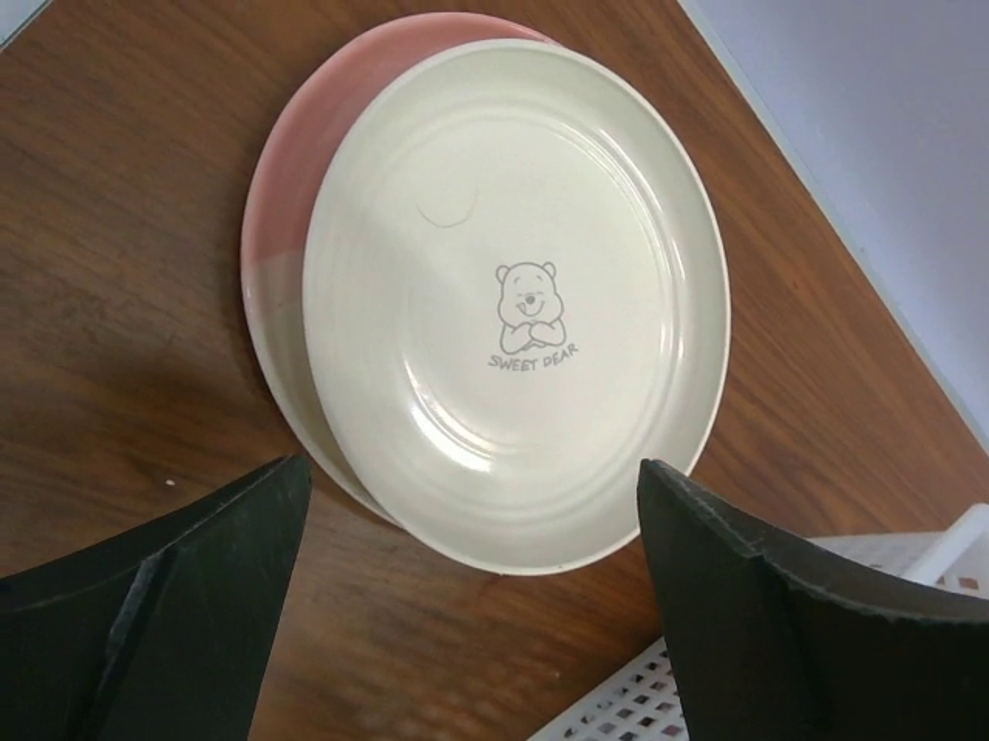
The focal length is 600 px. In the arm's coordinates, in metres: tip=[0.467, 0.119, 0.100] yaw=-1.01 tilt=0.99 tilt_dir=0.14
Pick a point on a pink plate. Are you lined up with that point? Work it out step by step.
Pink plate: at (331, 99)
Spot straight below the gripper: (376, 452)
Error right in the image: about -0.015 m
Error up in the image: about 0.118 m
Image right, in the arm's axes = (cos(yaw), sin(yaw)) = (cos(-1.01), sin(-1.01)) = (0.532, -0.847)
Image up, in the arm's axes = (-sin(yaw), cos(yaw)) = (0.847, 0.532)
Move = error right * image right + error up * image up = -0.015 * (0.532, -0.847) + 0.118 * (0.847, 0.532) = (0.092, 0.075) m
Target = tip + move = (0.467, 0.119) + (0.092, 0.075) = (0.559, 0.194) m
Distance to move = sqrt(0.092^2 + 0.075^2) = 0.119 m
Lined up (within 0.02 m)? 0.119 >= 0.02, so no
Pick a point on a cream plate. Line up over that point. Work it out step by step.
Cream plate: at (516, 277)
Spot straight below the gripper: (376, 452)
Error right in the image: about 0.061 m
Error up in the image: about 0.067 m
Image right, in the arm's axes = (cos(yaw), sin(yaw)) = (cos(-1.01), sin(-1.01)) = (0.532, -0.847)
Image up, in the arm's axes = (-sin(yaw), cos(yaw)) = (0.847, 0.532)
Move = error right * image right + error up * image up = 0.061 * (0.532, -0.847) + 0.067 * (0.847, 0.532) = (0.089, -0.016) m
Target = tip + move = (0.467, 0.119) + (0.089, -0.016) = (0.556, 0.103) m
Distance to move = sqrt(0.089^2 + (-0.016)^2) = 0.090 m
Lined up before moving (within 0.02 m)? 0.090 >= 0.02, so no
